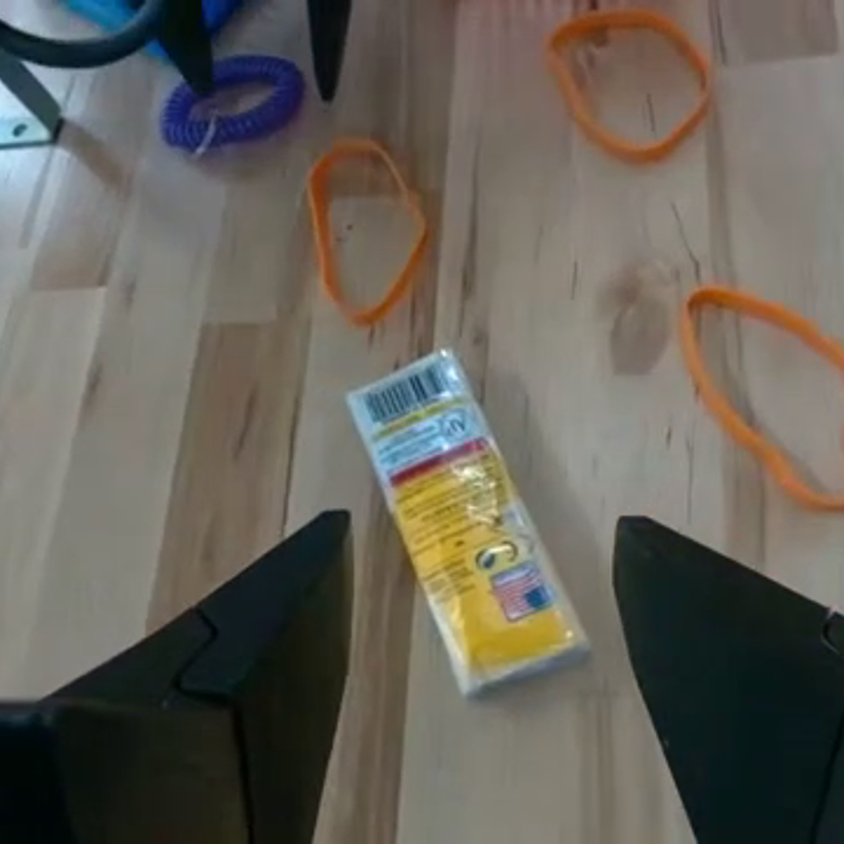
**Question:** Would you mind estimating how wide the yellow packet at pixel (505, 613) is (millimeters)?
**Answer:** 34 mm

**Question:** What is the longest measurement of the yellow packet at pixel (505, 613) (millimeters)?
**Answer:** 95 mm

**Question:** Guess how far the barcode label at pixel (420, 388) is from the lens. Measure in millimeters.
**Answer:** 232 mm

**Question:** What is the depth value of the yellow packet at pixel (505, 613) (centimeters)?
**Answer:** 20.4 cm

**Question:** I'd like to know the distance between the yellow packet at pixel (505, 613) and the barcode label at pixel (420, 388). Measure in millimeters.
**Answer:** 71 mm

